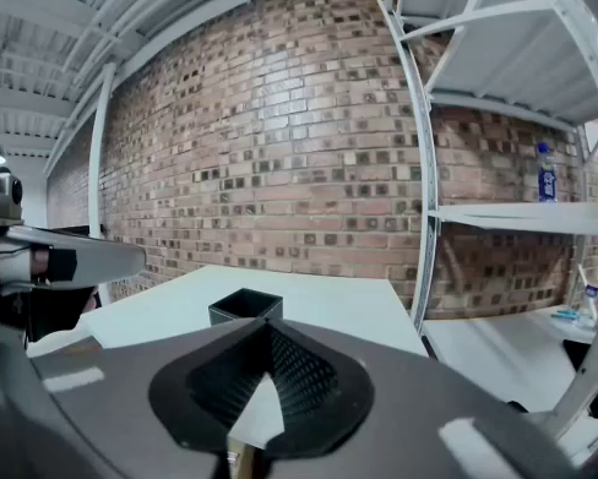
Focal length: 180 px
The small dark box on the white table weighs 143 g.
Any idea how far the pen holder at (x=245, y=308) is from the spot at (x=197, y=316)?
202 mm
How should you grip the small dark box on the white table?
Grasp it gently by one of its side walls, keeping it upright.
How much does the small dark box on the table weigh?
143 g
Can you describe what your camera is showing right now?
Behind a black gripper, a small dark open box sits on a white table in front of a brick wall, with a white metal shelving unit on the right and part of some robotic equipment on the left.
I want to know how far the pen holder at (x=245, y=308) is from the camera.
320 mm
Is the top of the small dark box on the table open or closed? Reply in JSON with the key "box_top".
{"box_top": "open"}
Give me the depth of the spot at (x=396, y=85).
572 mm
